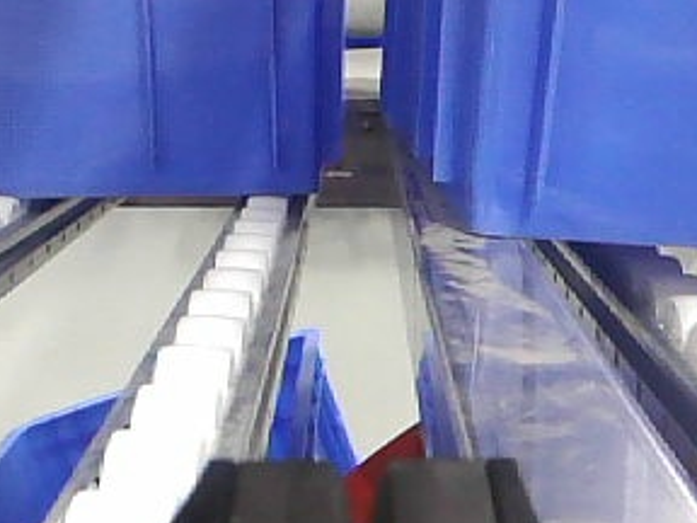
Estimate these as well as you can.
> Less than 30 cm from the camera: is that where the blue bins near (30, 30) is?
nope
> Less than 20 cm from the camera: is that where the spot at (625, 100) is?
nope
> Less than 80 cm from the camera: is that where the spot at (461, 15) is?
yep
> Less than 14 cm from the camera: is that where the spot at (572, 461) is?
nope
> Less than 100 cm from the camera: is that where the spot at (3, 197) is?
yep
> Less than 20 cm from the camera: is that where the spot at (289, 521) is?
yep
